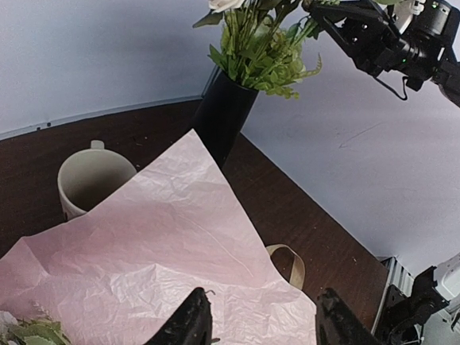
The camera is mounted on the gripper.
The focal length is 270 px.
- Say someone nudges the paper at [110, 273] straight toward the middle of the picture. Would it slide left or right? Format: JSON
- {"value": "right"}
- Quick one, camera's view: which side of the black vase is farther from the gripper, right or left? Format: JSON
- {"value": "left"}
